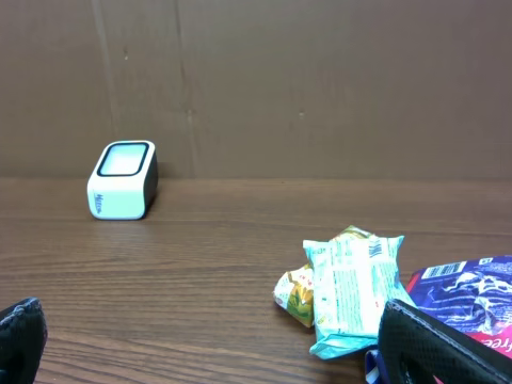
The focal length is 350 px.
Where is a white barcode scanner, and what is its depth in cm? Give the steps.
Pixel: (124, 177)
Edges: (89, 180), (157, 180)
Span in the image = 157 − 89 = 68 px
Real span ≈ 10.9 cm
Depth = focal length × real span / span in the image = 350 × 10.9 / 68 = 56.1 cm
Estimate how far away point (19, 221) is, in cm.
55.8
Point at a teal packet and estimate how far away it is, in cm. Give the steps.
Pixel: (356, 283)
Edges: (313, 299), (407, 293)
Span in the image = √((407 − 313)² + (299 − 293)²) = 94 px
Real span ≈ 7.1 cm
Depth = focal length × real span / span in the image = 350 × 7.1 / 94 = 26.4 cm
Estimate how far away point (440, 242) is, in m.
0.423
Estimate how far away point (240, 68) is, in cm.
58.0
